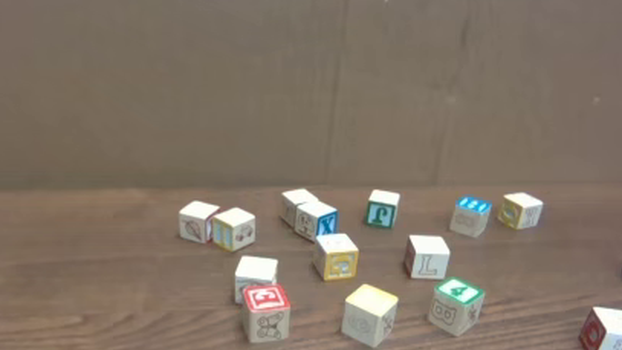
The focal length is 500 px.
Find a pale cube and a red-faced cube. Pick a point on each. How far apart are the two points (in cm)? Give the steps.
Pale cube: at (196, 214), depth: about 48.6 cm
Red-faced cube: at (265, 298), depth: about 36.7 cm
Difference across the image: about 9.6 cm
Depth difference = 48.6 - 36.7 = 11.9 cm
Distance = sqrt(difference across the image^2 + depth difference^2) = sqrt(9.6^2 + 11.9^2) = 15.3 cm
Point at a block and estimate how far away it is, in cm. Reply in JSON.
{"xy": [615, 335], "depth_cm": 35.0}
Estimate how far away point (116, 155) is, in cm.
60.6
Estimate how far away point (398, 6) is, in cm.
54.8
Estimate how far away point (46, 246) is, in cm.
48.4
